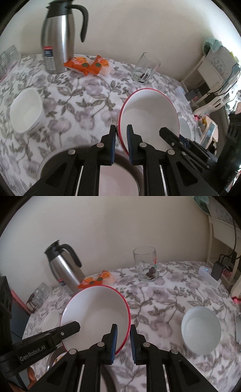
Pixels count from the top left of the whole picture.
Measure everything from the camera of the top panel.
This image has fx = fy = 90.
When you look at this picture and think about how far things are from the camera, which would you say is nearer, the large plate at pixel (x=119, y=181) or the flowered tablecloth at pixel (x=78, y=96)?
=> Should be the large plate.
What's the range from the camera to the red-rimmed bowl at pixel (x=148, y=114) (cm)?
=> 16.9 centimeters, roughly.
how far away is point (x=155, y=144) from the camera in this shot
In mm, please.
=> Close to 150 millimeters.
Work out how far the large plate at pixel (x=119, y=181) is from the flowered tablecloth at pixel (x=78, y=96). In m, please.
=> That's roughly 0.246 meters.
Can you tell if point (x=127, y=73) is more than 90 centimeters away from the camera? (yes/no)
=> No.
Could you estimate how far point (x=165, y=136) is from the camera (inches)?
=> About 5.3 inches.
